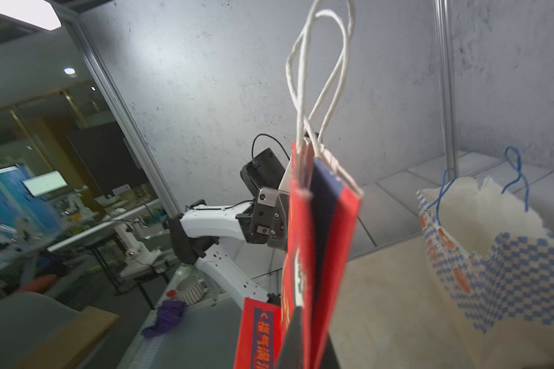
Query: tool tip to the blue-checked paper bag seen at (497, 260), distance please
Measure in cm.
Result: About 42.5 centimeters.
